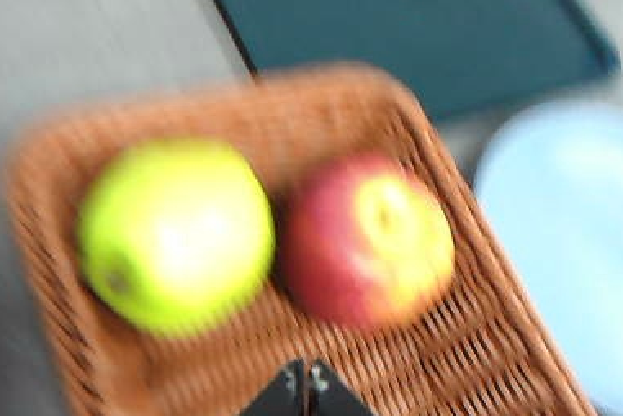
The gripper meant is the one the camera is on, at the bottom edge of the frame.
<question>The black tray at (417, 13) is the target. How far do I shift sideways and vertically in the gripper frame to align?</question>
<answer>Right 7.1 centimetres / up 3.7 centimetres.</answer>
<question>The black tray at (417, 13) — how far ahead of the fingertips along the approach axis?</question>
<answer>39.8 centimetres.</answer>
